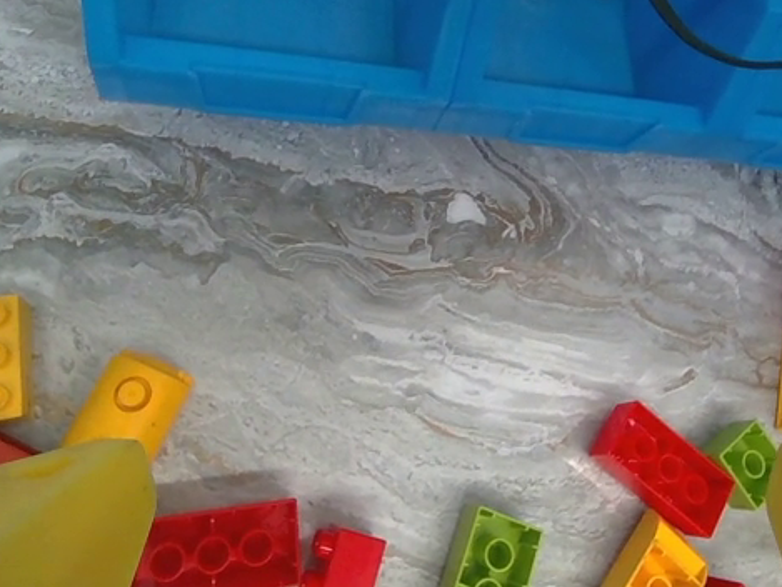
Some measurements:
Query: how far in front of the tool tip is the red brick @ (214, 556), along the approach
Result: ~9.9 centimeters.
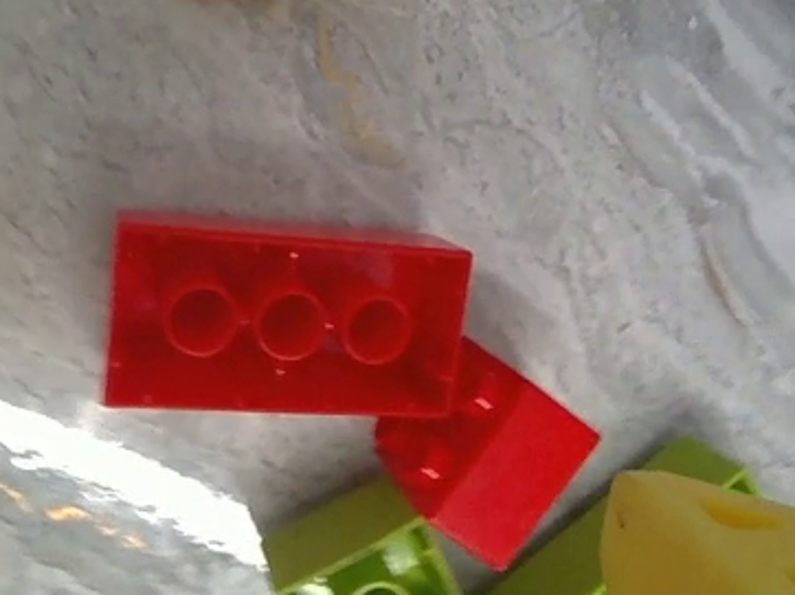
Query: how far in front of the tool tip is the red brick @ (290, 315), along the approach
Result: ~6.1 centimeters.
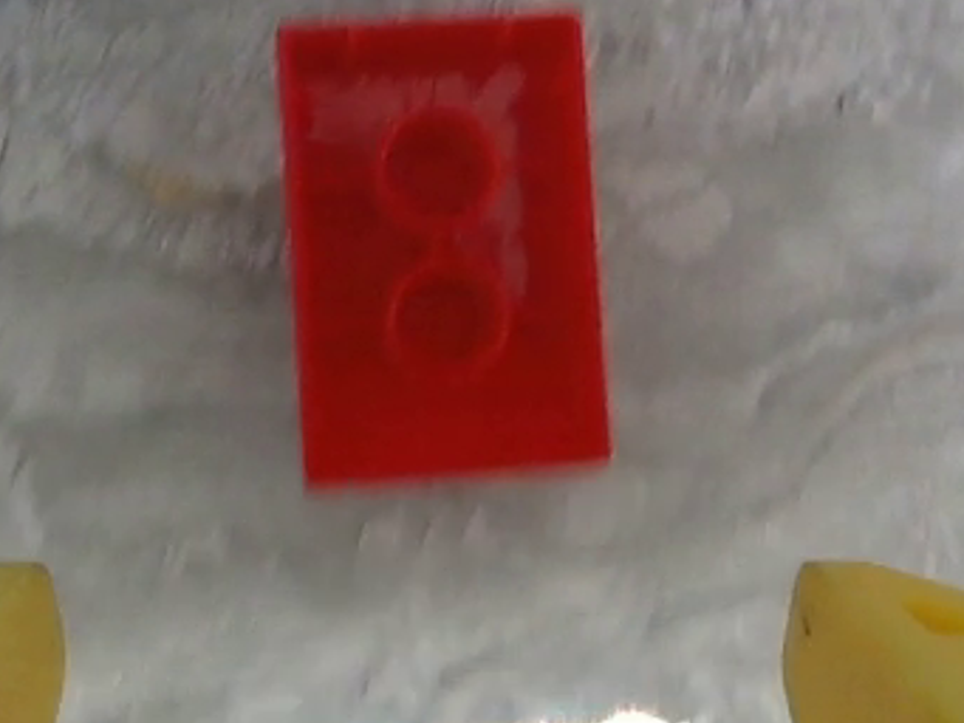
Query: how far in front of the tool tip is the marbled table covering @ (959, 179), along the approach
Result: ~6.1 centimeters.
